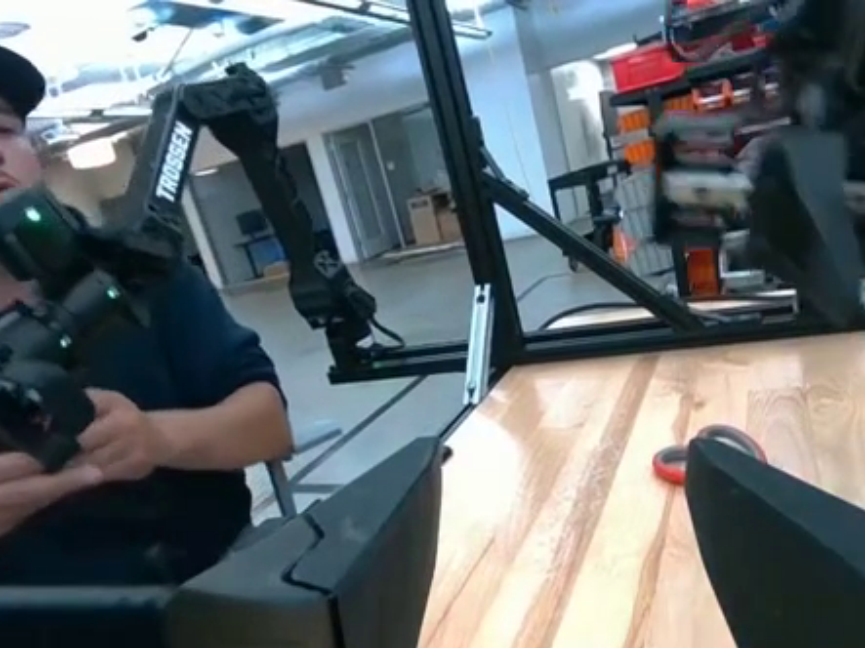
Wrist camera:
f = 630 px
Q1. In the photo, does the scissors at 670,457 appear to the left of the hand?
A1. no

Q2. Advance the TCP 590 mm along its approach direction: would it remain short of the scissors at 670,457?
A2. no

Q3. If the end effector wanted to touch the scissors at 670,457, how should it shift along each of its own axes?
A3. right by 117 mm, down by 187 mm and forward by 324 mm

